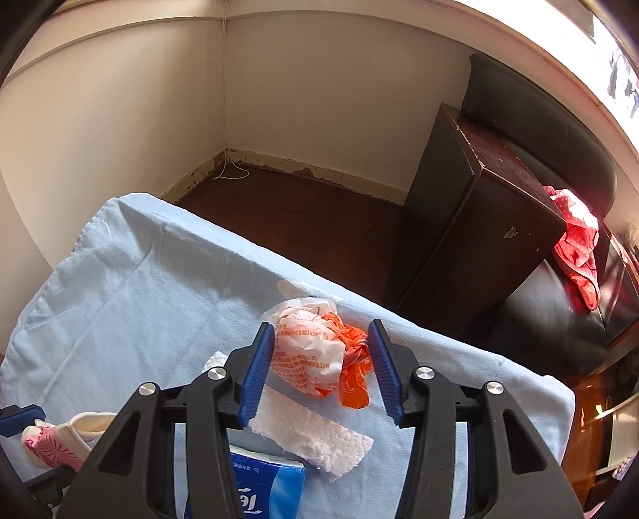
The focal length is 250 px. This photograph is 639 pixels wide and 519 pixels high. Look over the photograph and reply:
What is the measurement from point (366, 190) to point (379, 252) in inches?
14.41

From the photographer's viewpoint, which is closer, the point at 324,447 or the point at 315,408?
the point at 324,447

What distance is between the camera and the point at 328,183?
1150 mm

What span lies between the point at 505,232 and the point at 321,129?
0.896 m

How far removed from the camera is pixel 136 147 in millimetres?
616

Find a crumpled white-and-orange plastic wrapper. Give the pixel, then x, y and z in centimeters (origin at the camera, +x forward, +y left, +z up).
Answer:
(316, 351), at (10.6, 0.2, -4.0)

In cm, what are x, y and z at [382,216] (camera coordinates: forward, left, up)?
(104.7, -27.2, 20.4)

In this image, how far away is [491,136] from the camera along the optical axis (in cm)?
46.2

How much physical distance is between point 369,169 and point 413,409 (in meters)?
1.097

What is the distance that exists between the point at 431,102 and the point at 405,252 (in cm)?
60.9

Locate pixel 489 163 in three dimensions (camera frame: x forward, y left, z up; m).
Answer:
(0.266, -0.238, 0.140)

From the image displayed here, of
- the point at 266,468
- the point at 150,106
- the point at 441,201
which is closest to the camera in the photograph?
the point at 266,468

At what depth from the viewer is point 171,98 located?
64.3 centimetres

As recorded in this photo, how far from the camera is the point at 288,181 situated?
3.728 feet

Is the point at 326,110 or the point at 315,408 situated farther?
the point at 326,110

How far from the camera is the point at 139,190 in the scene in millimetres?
720

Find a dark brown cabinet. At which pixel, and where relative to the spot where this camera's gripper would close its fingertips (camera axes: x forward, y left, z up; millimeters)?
(471, 224), offset (169, -213, 92)

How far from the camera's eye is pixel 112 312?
13.9 centimetres

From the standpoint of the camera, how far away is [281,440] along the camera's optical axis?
100 mm
